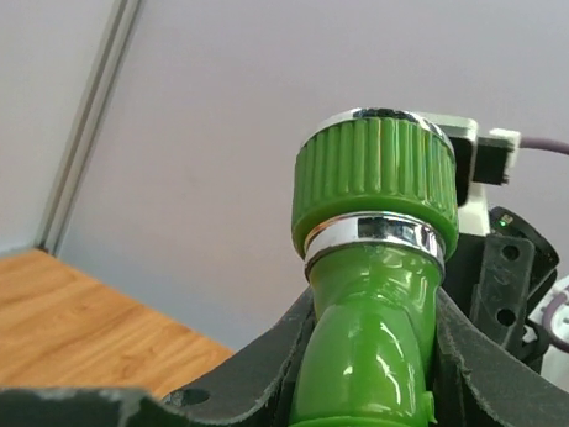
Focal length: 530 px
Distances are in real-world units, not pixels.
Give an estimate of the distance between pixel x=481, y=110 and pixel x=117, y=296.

62.7 centimetres

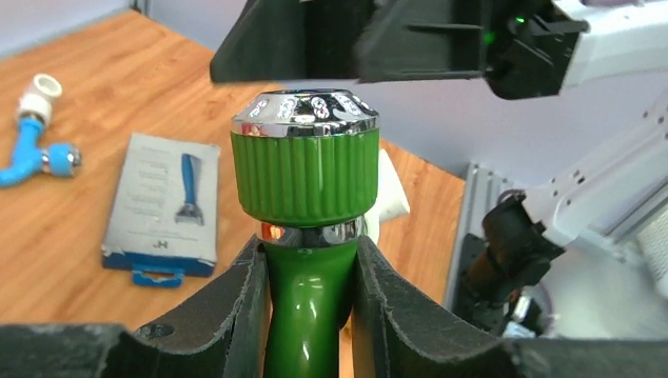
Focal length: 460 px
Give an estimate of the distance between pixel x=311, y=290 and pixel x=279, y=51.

18.6 centimetres

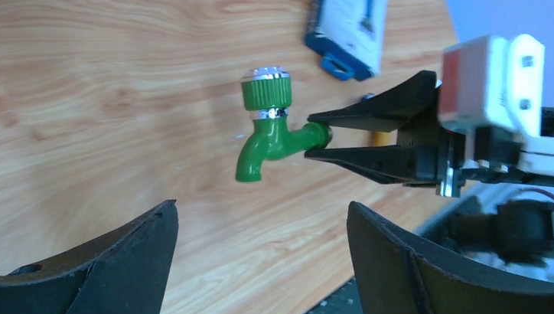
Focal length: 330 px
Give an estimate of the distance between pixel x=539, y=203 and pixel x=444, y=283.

49.7 centimetres

